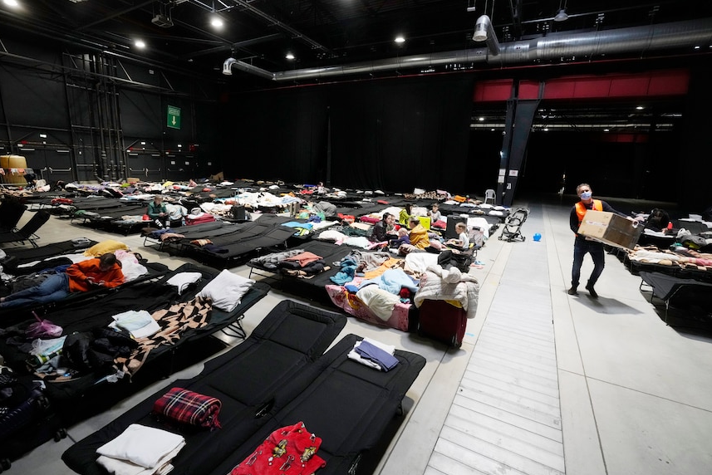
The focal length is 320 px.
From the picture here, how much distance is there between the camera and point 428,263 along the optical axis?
166 inches

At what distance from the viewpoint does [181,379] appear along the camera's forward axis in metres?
2.21

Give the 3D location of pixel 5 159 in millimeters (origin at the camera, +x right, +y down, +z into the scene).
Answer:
(-10944, -2445, 9882)

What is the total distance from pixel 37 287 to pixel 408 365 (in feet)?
10.6

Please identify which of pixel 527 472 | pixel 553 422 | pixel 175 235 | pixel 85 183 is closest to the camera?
pixel 527 472

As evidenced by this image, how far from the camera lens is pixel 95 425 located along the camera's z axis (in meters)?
1.94

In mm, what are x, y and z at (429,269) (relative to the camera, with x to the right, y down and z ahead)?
(718, 312, 3074)

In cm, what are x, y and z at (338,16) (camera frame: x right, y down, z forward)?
(-52, -660, 947)

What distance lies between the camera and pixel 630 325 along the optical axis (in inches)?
135

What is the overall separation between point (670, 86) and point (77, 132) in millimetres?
19243

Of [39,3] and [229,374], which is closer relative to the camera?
[229,374]

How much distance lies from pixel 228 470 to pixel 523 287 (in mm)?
4098

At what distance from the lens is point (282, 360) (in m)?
2.31

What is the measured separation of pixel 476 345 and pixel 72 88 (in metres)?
15.8

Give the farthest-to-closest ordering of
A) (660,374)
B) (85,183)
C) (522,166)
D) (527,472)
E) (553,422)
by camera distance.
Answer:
(522,166) > (85,183) > (660,374) > (553,422) > (527,472)

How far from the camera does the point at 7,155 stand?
10007 mm

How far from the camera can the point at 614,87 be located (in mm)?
9009

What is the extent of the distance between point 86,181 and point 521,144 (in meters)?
15.9

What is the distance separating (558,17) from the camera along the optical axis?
6.72m

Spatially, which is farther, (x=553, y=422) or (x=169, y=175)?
(x=169, y=175)

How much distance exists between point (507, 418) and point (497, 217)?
283 inches

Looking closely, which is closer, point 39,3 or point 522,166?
point 39,3

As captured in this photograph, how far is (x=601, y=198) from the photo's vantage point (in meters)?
16.9
